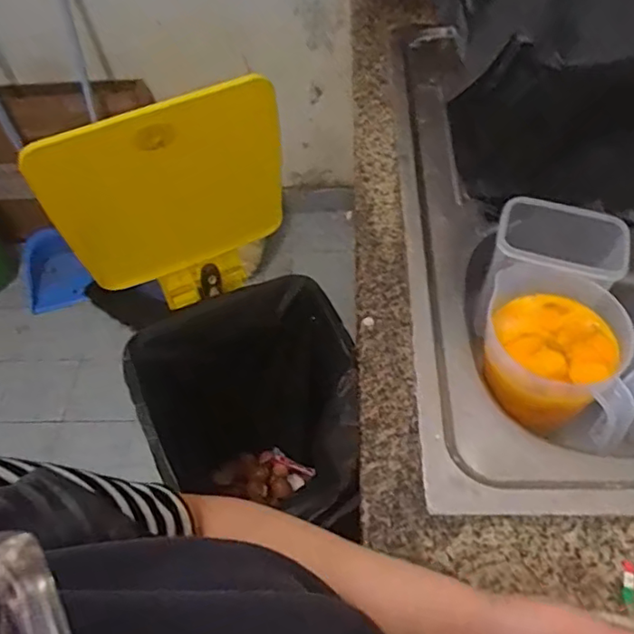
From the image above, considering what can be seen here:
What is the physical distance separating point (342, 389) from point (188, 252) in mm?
323

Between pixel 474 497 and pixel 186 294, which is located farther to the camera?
pixel 186 294

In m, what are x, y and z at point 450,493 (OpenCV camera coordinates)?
(0.130, 0.172, 0.582)

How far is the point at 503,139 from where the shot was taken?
27.99 inches

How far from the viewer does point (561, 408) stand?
652mm

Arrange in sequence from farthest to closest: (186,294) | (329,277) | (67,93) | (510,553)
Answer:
(329,277)
(67,93)
(186,294)
(510,553)

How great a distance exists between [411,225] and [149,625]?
2.137 feet

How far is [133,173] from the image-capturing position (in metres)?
0.765

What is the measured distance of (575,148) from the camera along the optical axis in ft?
2.309

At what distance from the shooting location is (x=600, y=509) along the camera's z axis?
1.842ft

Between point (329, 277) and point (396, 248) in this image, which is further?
point (329, 277)

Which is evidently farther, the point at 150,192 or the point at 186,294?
the point at 186,294

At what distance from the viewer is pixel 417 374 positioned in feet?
2.149

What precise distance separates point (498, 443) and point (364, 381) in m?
0.162

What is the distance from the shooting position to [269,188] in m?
0.856

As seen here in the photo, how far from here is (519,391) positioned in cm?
64.6

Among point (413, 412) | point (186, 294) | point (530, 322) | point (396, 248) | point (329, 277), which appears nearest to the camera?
point (413, 412)

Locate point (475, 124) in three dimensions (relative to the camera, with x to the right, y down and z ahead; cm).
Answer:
(18.6, -22.5, 69.6)

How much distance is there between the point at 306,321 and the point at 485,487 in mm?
476

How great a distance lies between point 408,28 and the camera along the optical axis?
1.090 meters

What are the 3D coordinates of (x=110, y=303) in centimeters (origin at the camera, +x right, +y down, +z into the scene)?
(-61.2, -3.9, 177.1)

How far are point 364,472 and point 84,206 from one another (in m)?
0.524
